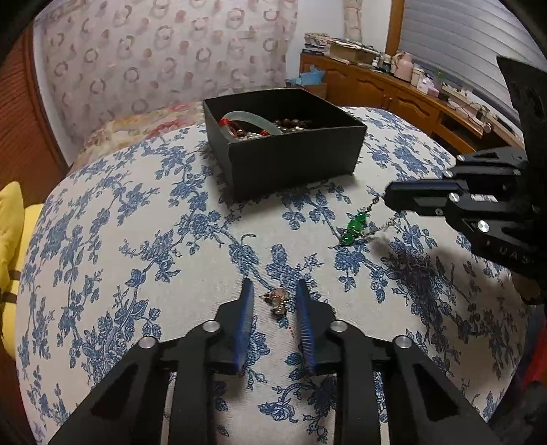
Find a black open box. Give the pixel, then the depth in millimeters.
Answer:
(293, 162), 169 millimeters

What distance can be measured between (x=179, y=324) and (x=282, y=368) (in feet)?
0.215

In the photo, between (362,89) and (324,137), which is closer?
(324,137)

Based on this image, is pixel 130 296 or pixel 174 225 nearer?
pixel 130 296

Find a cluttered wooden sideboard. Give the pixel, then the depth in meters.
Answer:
(398, 88), 1.031 meters

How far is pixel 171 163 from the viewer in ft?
0.721

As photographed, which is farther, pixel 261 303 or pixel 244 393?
pixel 261 303

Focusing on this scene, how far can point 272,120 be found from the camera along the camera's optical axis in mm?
258

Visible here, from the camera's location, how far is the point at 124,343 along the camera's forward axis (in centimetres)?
9.7

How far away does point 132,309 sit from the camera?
0.113 meters

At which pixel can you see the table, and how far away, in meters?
(136, 239), 0.151 meters

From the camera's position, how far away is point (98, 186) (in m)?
0.200

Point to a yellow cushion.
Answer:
[10,232]

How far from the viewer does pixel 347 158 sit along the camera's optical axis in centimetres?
19.2

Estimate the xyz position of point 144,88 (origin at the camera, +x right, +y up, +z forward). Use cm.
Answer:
(-111.4, 117.1, 134.4)

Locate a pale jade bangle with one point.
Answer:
(251, 118)

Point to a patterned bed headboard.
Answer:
[164, 53]

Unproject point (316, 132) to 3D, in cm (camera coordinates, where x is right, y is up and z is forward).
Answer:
(3.3, 7.0, 15.4)

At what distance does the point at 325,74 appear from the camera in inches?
61.45

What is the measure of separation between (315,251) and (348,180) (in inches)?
3.74

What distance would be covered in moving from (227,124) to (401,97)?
1.441 m

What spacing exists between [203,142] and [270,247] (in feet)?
0.582

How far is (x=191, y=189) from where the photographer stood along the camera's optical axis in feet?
0.622
